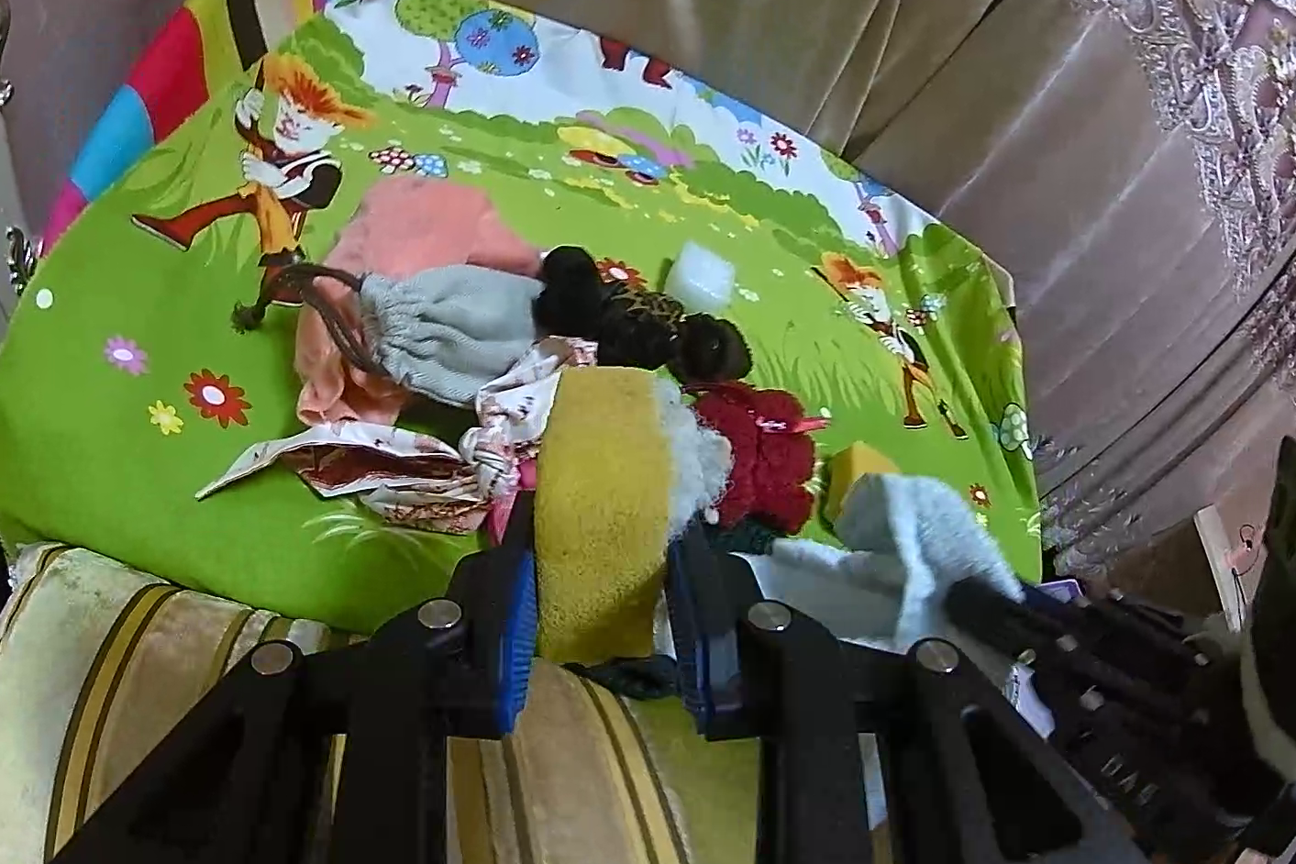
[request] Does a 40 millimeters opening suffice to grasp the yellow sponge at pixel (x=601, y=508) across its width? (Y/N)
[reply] Y
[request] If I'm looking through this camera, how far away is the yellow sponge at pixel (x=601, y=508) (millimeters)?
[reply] It's roughly 93 millimeters from the lens.
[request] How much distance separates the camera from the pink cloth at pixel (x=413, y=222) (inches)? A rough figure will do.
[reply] It's 10 inches away.
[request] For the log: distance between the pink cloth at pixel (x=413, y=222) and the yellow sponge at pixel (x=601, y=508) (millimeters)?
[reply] Looks like 204 millimeters.
